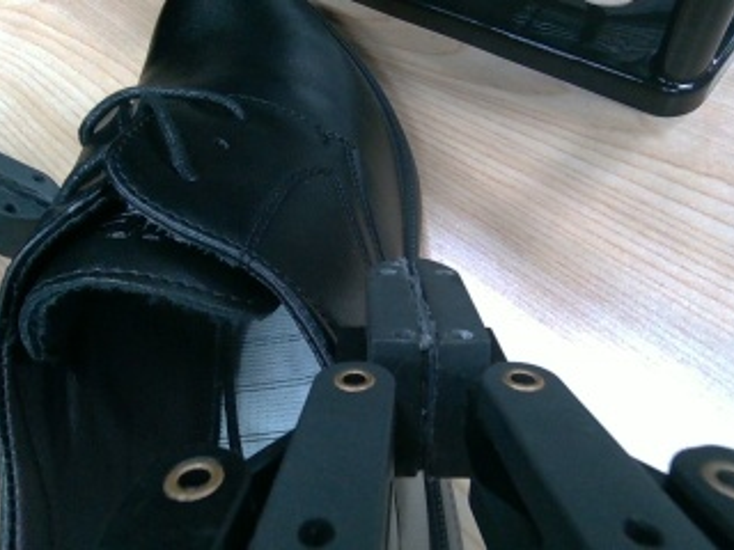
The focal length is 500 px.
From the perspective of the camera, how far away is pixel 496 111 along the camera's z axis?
202mm

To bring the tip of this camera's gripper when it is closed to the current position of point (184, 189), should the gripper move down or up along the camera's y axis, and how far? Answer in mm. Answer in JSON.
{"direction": "up", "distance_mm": 23}

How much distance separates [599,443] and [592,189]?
0.463 ft

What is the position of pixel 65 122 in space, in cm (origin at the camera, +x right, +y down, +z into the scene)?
(-16.7, -8.4, 27.4)

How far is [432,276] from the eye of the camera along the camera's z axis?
0.349 feet

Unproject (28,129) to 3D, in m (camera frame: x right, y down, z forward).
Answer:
(-0.192, -0.083, 0.281)

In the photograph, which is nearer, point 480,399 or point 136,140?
point 480,399

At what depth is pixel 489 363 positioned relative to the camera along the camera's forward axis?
81mm

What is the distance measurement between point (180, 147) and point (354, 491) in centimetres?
8.2

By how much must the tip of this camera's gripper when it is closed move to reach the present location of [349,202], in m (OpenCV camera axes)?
(-0.014, -0.026, 0.022)

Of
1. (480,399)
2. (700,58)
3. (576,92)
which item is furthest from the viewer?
(576,92)

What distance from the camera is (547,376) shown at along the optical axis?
0.241 ft

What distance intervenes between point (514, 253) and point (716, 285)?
0.206ft

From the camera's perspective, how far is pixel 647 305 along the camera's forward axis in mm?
159

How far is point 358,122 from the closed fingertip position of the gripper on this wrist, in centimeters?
8.7

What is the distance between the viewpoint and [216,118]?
0.417 feet

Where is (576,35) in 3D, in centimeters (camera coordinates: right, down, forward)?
(8.1, -9.3, 19.2)

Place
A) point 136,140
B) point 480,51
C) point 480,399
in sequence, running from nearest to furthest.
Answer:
point 480,399, point 136,140, point 480,51

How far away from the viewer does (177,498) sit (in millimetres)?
54

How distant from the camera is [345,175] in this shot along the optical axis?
142 mm

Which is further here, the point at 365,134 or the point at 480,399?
the point at 365,134

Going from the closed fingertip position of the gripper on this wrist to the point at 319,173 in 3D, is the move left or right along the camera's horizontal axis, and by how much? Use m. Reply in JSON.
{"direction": "left", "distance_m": 0.021}

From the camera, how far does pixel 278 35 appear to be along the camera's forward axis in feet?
0.603

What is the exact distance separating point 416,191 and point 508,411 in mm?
136

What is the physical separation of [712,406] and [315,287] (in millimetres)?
127

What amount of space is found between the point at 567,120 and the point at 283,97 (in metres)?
0.110

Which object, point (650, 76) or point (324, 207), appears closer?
point (324, 207)
